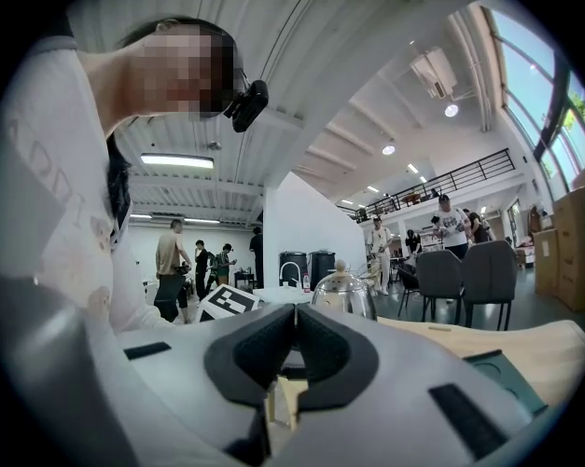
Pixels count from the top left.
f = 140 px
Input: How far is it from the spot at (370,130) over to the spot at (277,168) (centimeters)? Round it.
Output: Approx. 499 cm.
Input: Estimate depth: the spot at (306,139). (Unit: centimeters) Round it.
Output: Approx. 162 cm.
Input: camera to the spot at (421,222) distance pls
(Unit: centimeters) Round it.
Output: Approx. 500 cm.
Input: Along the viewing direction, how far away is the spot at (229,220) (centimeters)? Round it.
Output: Approx. 468 cm.
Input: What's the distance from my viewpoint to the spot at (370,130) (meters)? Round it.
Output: Approx. 4.41 m.
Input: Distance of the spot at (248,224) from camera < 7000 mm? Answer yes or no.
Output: Yes.
